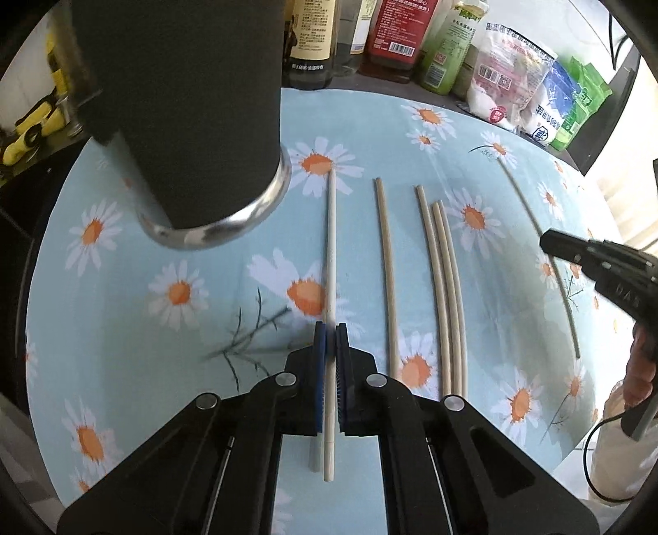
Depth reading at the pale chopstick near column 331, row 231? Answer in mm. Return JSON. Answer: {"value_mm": 157}
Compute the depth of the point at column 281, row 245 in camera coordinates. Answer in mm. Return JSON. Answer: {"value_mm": 148}
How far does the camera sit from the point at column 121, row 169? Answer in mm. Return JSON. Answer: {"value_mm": 82}
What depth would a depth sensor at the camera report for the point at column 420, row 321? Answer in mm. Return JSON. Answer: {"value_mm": 143}
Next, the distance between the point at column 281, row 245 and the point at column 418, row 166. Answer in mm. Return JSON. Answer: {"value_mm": 135}
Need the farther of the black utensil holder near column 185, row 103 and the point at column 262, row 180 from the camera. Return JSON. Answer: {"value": "point at column 262, row 180"}
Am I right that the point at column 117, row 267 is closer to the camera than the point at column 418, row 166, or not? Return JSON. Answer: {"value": true}
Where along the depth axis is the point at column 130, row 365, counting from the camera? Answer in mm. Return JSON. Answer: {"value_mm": 105}
